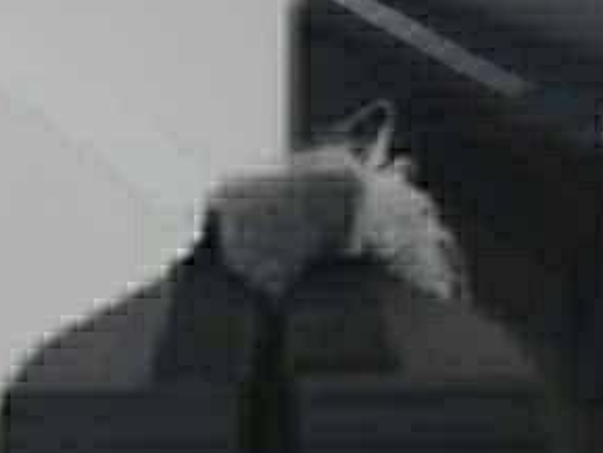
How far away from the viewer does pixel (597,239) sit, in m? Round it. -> It's 0.51 meters away.
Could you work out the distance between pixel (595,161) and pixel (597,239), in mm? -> 29 millimeters or so.
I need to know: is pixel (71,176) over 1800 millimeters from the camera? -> no
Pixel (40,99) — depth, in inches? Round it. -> The camera is 54 inches from pixel (40,99).
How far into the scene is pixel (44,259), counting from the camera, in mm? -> It's roughly 1172 millimeters from the lens.
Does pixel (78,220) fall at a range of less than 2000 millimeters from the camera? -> yes
